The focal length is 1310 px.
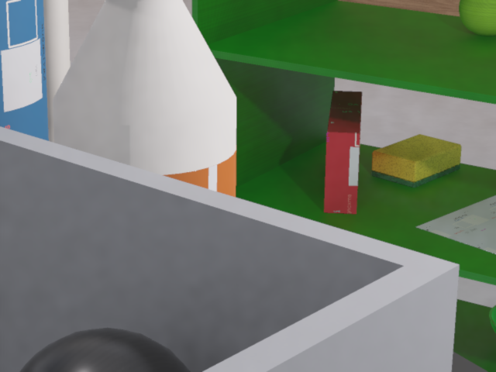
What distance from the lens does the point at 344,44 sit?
139.6 centimetres

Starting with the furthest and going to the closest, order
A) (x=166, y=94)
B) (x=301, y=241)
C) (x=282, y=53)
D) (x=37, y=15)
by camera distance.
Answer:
(x=282, y=53) > (x=37, y=15) > (x=166, y=94) > (x=301, y=241)

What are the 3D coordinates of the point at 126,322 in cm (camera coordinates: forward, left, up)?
(39.2, 3.6, -4.1)

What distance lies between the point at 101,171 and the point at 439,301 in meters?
0.116

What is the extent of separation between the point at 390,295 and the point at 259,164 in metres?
1.230

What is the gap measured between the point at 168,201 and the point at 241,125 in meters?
1.114

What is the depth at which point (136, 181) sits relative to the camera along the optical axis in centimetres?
37.5

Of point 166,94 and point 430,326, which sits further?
point 166,94

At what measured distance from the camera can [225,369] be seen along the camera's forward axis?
26.7 cm

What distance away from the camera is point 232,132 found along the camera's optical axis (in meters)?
0.450

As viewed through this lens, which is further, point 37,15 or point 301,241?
point 37,15

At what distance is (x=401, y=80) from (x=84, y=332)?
93.6 cm

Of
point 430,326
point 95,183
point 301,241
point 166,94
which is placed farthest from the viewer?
point 166,94

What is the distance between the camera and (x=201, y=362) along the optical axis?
1.232ft

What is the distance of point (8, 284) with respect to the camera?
0.426 m

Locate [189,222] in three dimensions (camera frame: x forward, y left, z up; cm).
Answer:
(36.4, 1.6, -1.0)

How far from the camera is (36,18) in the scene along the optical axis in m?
0.508

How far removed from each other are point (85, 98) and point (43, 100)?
96mm

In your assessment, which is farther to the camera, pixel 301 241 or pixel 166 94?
pixel 166 94

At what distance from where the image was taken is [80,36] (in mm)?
3832

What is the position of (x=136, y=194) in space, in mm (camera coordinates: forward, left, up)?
(375, 32, -3)

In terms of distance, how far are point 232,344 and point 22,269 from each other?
0.088 metres

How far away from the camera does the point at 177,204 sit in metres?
0.365
